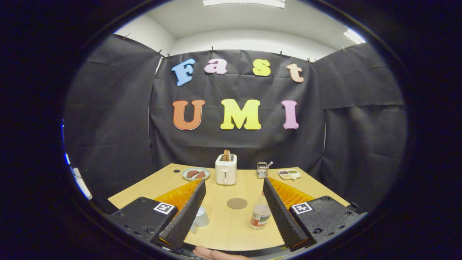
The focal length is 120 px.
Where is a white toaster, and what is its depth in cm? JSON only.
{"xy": [225, 167], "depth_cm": 63.3}
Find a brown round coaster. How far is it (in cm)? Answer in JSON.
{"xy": [236, 203], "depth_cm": 43.8}
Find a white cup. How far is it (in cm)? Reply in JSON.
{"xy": [201, 220], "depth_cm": 27.3}
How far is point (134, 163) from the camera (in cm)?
75.8
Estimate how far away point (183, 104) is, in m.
1.01
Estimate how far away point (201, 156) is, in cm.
99.6
